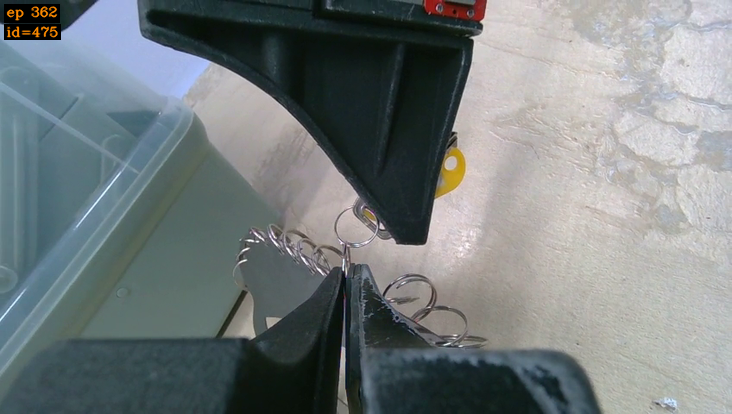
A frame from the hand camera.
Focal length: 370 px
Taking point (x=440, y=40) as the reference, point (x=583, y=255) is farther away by 61 mm.
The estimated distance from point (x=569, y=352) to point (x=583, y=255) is 47 mm.
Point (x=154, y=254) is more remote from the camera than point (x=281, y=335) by 123 mm.
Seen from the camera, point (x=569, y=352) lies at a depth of 160 mm.
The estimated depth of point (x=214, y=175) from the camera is 228 mm.
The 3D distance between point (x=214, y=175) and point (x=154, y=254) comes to 57 mm.
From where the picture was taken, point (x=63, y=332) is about 172 mm away.
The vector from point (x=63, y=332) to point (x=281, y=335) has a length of 159 mm.
